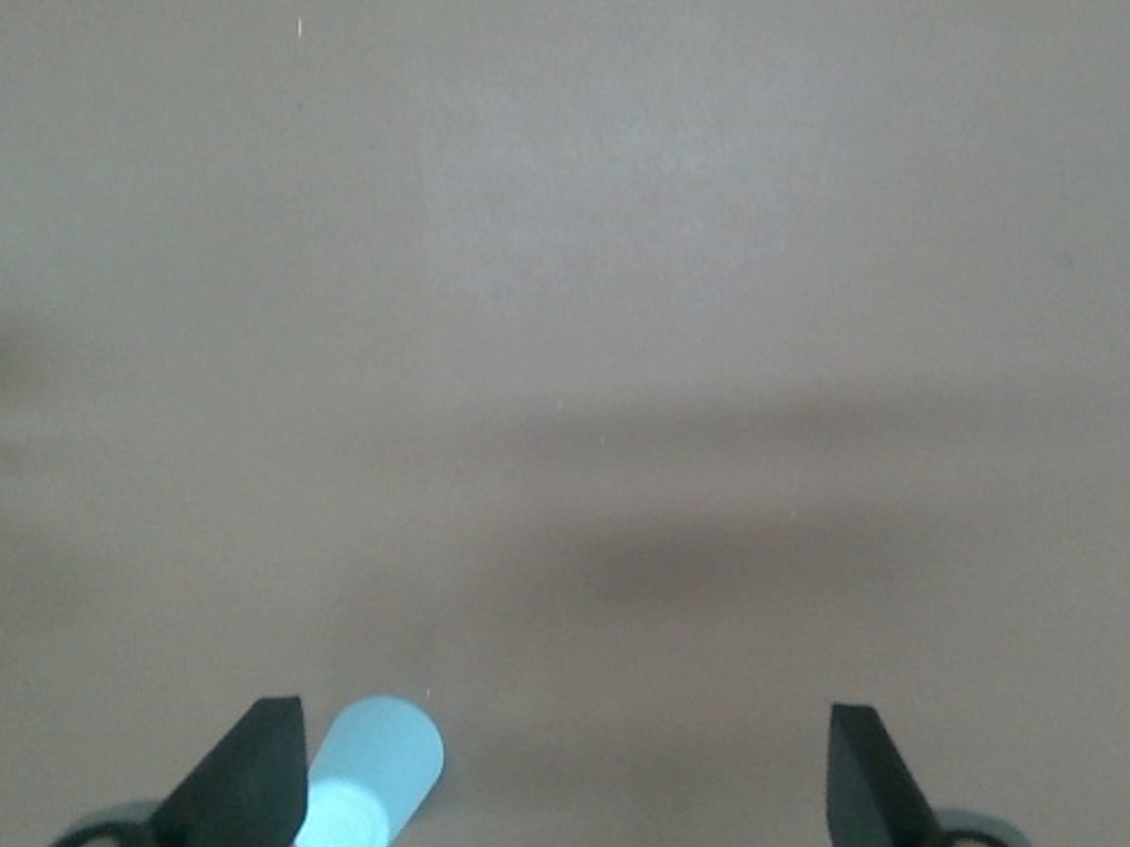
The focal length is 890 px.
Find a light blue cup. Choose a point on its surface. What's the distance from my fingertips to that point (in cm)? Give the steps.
Where the fingertips would meet: at (576, 724), depth ≈ 16.4 cm
Light blue cup: at (382, 754), depth ≈ 51.6 cm
Forward = object depth - fingertip depth = 51.6 - 16.4 = 35.2 cm
Right of the fingertips ≈ -13.7 cm
Down from the fingertips ≈ 14.7 cm
Straight-line distance = √(forward² + right² + down²) = √(35.2² + (-13.7)² + 14.7²) = 40.5 cm
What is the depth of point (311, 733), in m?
0.566
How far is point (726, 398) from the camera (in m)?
0.526
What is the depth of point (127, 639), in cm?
56.2
